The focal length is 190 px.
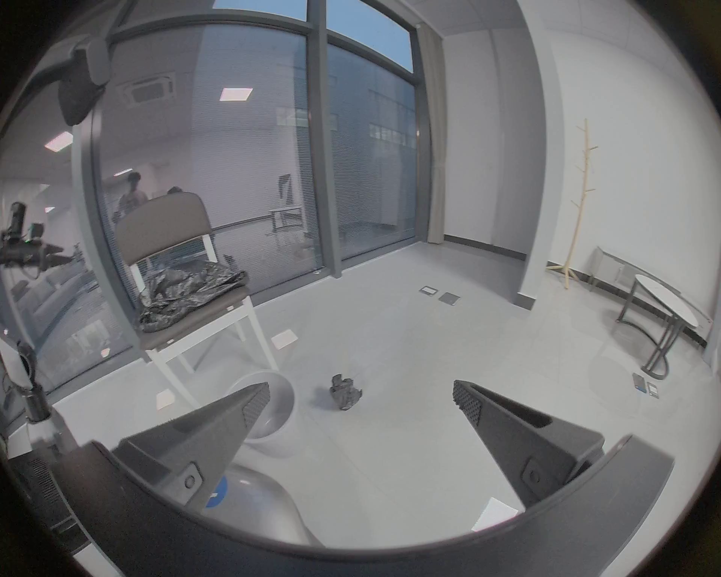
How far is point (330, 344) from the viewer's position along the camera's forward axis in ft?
3.168

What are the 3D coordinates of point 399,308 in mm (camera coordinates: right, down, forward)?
(251, 125, 1229)

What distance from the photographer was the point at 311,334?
40.89 inches

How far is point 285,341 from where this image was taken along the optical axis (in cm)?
98.7

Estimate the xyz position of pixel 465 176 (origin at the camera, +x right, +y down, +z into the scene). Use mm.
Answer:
(1285, -1362, 1996)

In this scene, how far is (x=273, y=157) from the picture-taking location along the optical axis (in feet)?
3.628

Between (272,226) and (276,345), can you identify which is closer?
(276,345)

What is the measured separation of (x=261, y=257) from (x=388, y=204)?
1.421m

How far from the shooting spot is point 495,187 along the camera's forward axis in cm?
182.9

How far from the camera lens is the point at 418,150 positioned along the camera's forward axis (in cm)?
202.8

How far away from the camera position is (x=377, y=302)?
1.296 meters

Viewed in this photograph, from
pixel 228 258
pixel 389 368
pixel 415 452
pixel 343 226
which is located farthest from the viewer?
pixel 343 226

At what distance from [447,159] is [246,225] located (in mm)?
2370

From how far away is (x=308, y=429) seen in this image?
0.587 metres

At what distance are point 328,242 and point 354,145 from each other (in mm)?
906

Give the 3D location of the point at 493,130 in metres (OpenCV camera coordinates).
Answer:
(1.495, -1.762, 1.526)

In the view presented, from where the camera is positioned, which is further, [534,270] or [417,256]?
[417,256]

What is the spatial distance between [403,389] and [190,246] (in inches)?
55.14

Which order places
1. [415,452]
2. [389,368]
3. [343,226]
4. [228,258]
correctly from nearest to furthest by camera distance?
[415,452] < [389,368] < [228,258] < [343,226]

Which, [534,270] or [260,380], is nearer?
[260,380]

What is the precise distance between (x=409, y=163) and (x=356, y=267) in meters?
1.430

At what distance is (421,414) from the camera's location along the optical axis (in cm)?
61.9

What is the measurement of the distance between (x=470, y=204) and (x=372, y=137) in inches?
56.36
